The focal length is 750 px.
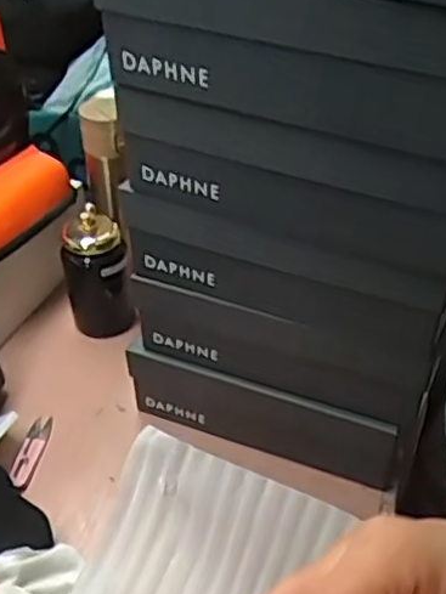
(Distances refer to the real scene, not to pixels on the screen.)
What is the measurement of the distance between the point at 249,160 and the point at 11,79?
0.419 metres

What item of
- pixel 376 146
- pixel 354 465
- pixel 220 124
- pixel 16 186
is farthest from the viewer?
pixel 16 186

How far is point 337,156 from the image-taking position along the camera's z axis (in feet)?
1.762

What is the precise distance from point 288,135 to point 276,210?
0.071 m

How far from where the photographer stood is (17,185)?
0.912 m

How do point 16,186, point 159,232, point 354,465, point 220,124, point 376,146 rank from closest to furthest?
point 376,146
point 220,124
point 159,232
point 354,465
point 16,186

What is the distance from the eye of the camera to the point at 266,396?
74.8 cm

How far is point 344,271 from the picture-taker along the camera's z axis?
1.978 ft

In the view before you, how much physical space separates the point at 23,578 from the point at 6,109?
1.713 ft

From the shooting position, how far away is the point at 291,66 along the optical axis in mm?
513

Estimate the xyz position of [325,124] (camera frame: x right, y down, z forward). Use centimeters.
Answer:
(7.1, -11.7, 52.4)

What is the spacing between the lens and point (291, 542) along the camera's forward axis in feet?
1.681

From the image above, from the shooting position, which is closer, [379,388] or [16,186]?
[379,388]

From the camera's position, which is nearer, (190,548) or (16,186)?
(190,548)

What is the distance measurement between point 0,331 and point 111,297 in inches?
7.36

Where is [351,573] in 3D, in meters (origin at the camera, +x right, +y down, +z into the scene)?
(0.039, 0.085, 0.219)

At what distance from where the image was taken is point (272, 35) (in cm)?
50.5

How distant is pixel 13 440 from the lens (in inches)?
32.28

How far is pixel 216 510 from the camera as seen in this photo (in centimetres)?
53.2

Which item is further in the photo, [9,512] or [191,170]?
[9,512]

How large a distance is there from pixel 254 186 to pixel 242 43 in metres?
0.112

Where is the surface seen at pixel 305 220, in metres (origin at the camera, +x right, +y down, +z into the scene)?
(0.066, -0.059, 0.589)

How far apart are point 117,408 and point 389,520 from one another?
63.5cm
